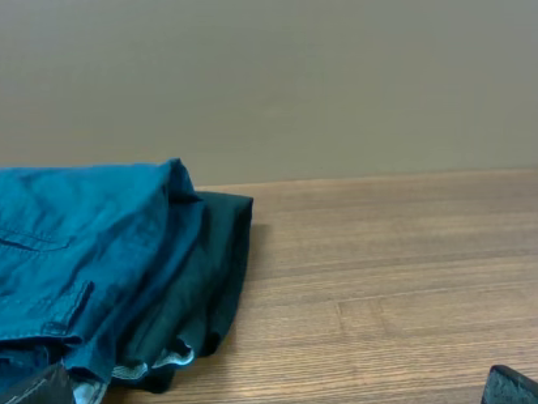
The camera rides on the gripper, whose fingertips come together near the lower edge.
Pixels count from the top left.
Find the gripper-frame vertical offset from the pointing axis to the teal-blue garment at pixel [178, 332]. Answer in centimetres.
Down: 11.2cm
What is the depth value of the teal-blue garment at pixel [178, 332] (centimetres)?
Approx. 28.6cm
